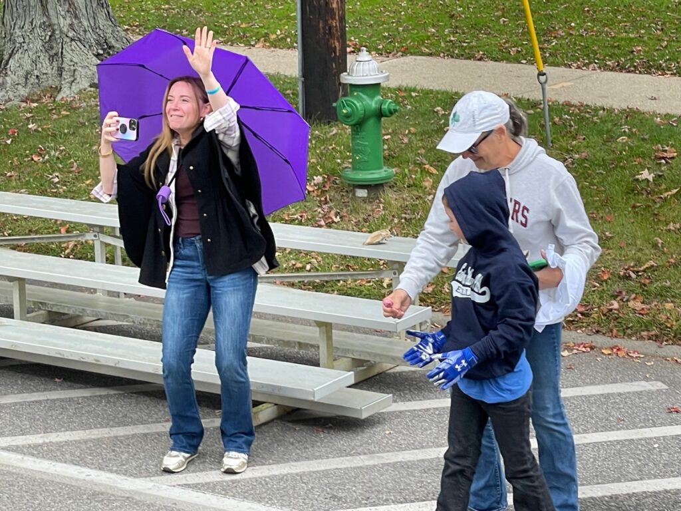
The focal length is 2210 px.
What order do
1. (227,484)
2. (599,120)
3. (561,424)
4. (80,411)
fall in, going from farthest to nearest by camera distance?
(599,120), (80,411), (227,484), (561,424)

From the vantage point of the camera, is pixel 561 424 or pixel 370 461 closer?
pixel 561 424

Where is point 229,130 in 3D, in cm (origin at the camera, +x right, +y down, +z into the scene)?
(-47, -53, 945)

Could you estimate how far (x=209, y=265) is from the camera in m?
9.56

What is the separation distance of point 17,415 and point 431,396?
7.38 feet

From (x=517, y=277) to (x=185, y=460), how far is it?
318 cm

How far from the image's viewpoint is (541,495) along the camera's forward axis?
7.74 m

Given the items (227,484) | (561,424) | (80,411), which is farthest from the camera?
(80,411)

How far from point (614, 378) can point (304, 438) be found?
91.6 inches

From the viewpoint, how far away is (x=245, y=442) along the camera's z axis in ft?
33.3

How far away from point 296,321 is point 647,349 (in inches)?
106

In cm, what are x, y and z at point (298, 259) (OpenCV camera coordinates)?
(-32, 3, 1692)

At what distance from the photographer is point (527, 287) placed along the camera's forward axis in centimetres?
744

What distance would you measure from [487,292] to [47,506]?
2.74 m

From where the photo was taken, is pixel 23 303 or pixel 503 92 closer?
pixel 23 303

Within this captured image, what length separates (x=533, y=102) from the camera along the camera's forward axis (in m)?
22.0

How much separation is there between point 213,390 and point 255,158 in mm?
1643

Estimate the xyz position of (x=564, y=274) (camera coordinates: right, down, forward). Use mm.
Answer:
(791, 67, 7797)

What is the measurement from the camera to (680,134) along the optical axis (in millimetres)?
19250

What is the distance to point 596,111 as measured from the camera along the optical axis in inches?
827

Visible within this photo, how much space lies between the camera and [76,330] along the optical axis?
12.5 metres

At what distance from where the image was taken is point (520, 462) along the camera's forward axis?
7.71 meters

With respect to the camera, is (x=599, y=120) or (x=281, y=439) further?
(x=599, y=120)
